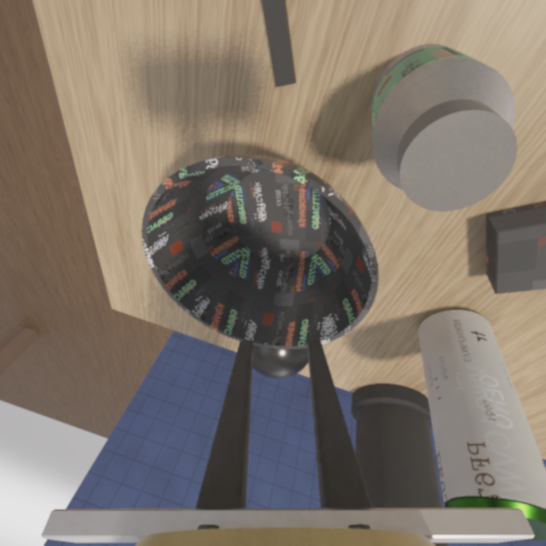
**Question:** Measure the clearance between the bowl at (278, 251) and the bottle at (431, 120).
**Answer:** Roughly 1.8 cm

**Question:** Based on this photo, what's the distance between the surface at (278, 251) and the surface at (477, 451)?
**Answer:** Roughly 17.4 cm

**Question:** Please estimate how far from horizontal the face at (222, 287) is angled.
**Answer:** Roughly 66 degrees

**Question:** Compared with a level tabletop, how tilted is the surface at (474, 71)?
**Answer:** Roughly 62 degrees

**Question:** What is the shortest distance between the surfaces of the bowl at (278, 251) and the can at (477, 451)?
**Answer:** Roughly 8.0 cm

